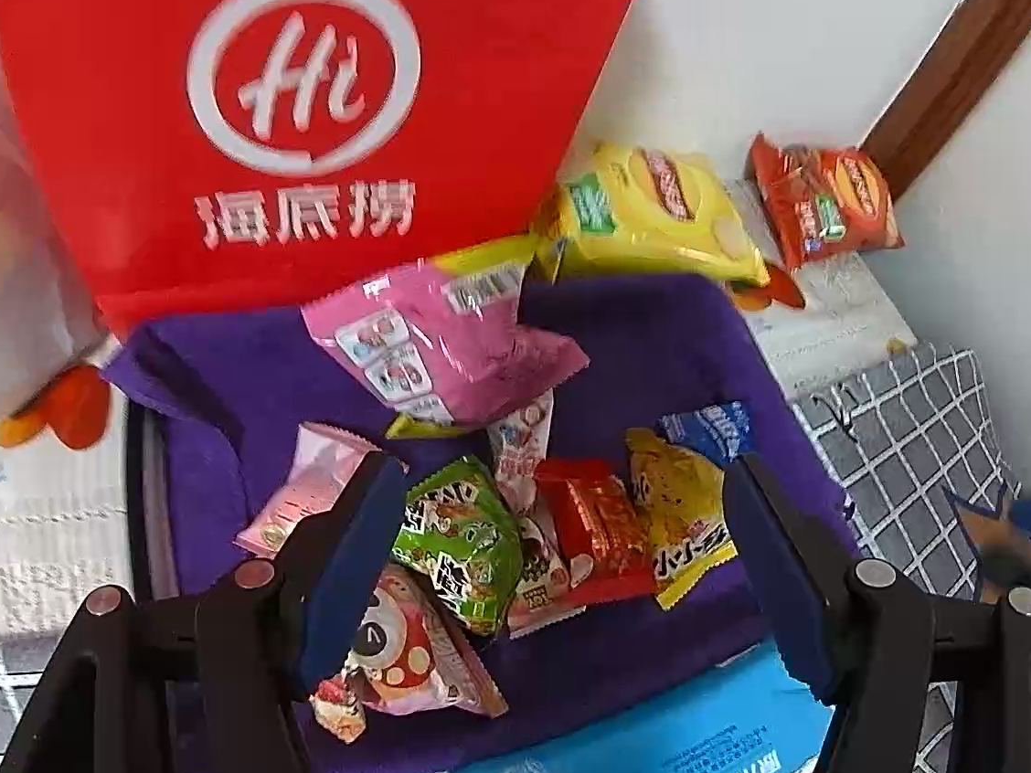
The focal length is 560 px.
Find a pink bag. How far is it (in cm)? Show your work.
Location: (438, 349)
Edge pixels: (409, 265), (486, 427)
Span in pixels = √((486 - 409)² + (427 - 265)²) = 179 px
Physical span ≈ 7.7 cm
Depth = focal length × physical span / span in pixels = 560 × 7.7 / 179 = 24.1 cm
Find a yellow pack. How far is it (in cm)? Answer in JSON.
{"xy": [675, 523], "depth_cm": 24.0}
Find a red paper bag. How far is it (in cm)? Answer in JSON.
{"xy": [319, 46], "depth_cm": 15.8}
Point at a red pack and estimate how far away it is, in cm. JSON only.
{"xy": [602, 532], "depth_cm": 22.6}
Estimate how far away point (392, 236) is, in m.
0.243
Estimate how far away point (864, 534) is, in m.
0.297
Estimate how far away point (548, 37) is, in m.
0.187
